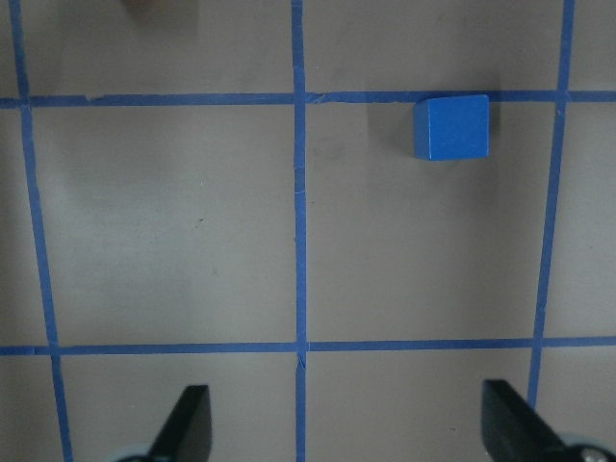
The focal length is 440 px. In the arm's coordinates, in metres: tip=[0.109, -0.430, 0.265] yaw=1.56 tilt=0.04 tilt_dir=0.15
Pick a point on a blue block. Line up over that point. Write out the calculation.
Blue block: pixel (452, 125)
Where the gripper would land: (321, 254)
Error right in the image ≈ 0.106 m
Error up in the image ≈ 0.114 m
Image right, in the arm's axes = (cos(yaw), sin(yaw)) = (cos(1.56), sin(1.56)) = (0.011, 1.000)
Image up, in the arm's axes = (-sin(yaw), cos(yaw)) = (-1.000, 0.011)
Move = error right · image right + error up · image up = 0.106 · (0.011, 1.000) + 0.114 · (-1.000, 0.011) = (-0.113, 0.107) m
Goal = tip + move = (0.109, -0.430) + (-0.113, 0.107) = (-0.004, -0.323) m
Distance to move = √((-0.113)² + 0.107²) = 0.156 m
Lined up before the move (within 0.02 m)? 0.156 ≥ 0.02, so no
